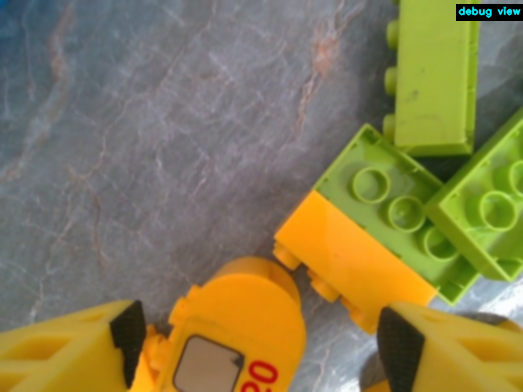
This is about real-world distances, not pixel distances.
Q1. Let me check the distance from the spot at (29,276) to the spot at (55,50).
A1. Approximately 9.7 cm

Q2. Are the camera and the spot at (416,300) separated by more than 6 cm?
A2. Yes

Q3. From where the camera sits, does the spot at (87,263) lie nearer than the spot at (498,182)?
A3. No

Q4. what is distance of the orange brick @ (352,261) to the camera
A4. Approximately 9.7 cm

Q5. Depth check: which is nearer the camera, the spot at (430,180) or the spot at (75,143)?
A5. The spot at (430,180)

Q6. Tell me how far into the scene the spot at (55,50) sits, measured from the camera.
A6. Approximately 13.7 cm

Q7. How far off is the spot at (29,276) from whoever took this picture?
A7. Approximately 13.6 cm

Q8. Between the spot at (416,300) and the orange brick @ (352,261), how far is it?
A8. Approximately 2.2 cm

